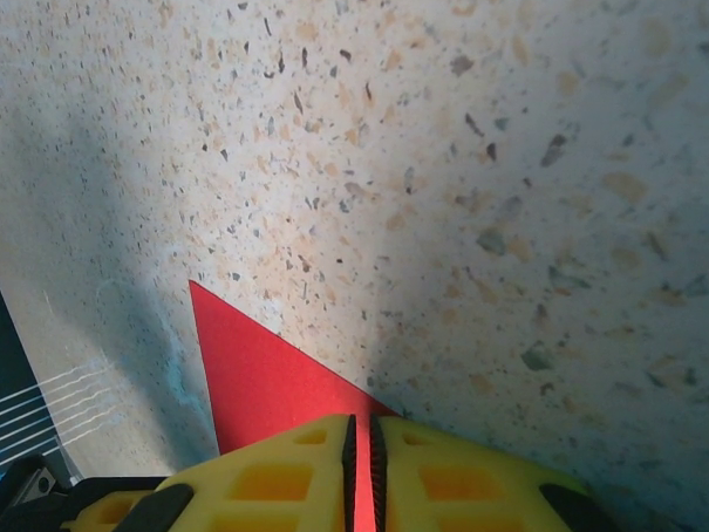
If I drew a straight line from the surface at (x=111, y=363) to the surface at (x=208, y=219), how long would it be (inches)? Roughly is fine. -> roughly 7 inches
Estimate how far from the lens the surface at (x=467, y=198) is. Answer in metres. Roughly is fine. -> roughly 0.06 metres
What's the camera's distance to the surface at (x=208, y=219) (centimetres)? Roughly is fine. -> roughly 12 centimetres
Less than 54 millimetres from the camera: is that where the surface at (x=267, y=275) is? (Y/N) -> N
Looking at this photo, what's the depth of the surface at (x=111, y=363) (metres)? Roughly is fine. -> roughly 0.26 metres
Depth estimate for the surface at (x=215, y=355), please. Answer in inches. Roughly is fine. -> roughly 6 inches
